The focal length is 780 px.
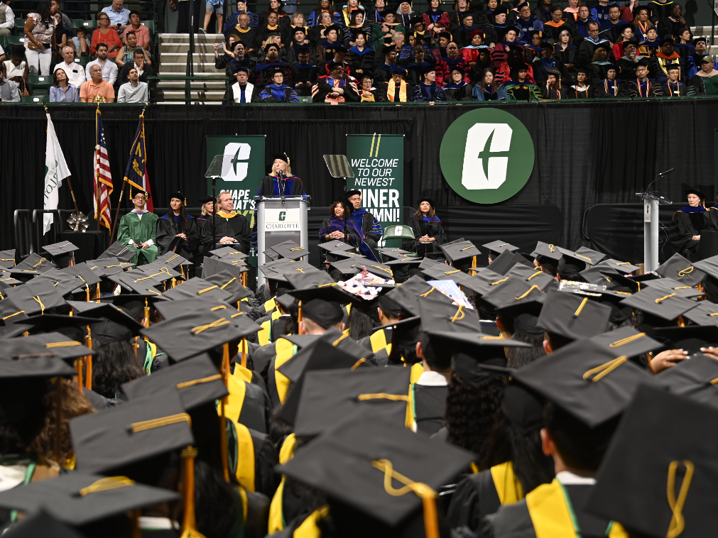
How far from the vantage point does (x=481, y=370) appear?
287 cm

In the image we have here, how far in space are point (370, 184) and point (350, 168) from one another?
50cm

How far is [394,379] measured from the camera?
2.41 meters

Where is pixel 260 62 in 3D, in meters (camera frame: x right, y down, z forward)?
(-1.69, -3.54, 13.25)

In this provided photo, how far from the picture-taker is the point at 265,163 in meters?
12.6

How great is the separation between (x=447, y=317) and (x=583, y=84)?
10701 mm

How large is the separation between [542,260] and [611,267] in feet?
3.54

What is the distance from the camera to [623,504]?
170 centimetres

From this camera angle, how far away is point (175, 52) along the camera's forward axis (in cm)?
1509

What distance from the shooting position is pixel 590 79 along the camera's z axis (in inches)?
530

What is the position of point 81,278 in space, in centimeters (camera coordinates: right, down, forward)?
(-208, 7, 583)

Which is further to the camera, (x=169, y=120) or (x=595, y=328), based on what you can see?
(x=169, y=120)

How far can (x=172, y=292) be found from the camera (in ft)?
16.3

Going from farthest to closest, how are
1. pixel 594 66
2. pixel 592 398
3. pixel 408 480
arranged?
pixel 594 66 → pixel 592 398 → pixel 408 480

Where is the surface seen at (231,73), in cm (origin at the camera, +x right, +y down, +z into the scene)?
(-216, -332, 1316)

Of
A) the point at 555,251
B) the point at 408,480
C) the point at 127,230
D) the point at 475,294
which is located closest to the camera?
the point at 408,480

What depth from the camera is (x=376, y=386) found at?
7.82 ft

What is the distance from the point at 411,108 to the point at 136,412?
11062 millimetres

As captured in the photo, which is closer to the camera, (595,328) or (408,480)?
(408,480)

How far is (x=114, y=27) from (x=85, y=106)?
272 centimetres

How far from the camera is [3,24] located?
13.9 m

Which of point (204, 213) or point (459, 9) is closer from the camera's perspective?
point (204, 213)

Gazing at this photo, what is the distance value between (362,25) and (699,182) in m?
6.39
